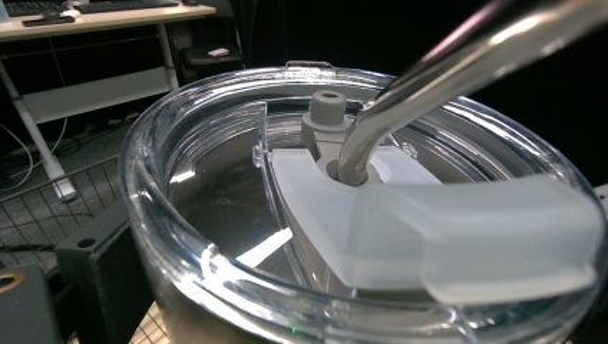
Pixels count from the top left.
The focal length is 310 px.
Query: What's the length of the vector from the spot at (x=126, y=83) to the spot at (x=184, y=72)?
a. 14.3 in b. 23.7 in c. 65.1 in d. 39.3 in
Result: a.
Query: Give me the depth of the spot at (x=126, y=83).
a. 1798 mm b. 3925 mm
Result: a.
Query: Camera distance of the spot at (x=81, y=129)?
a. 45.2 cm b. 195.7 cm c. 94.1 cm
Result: b.
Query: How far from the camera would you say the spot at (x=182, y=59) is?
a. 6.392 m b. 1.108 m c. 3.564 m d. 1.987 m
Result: d.
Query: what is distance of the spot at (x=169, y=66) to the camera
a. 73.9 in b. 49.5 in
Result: a.
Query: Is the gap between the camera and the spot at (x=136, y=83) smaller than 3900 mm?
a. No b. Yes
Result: b.
